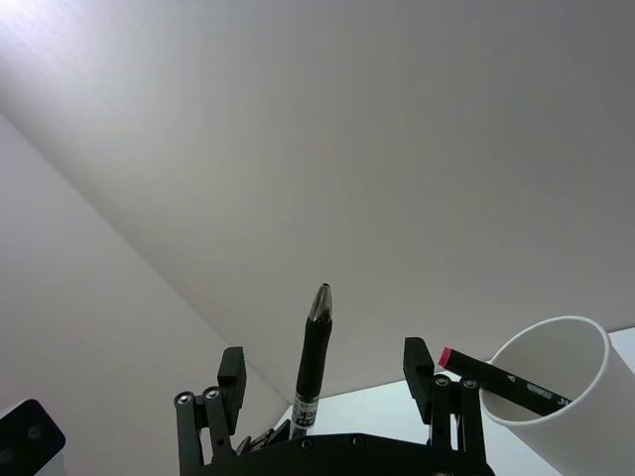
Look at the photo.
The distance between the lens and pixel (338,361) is 26.9 inches.
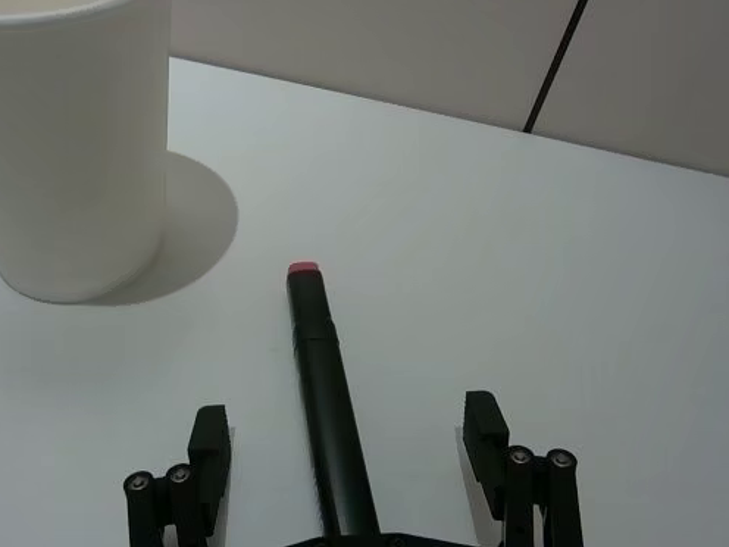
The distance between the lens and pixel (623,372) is 9.3 inches.
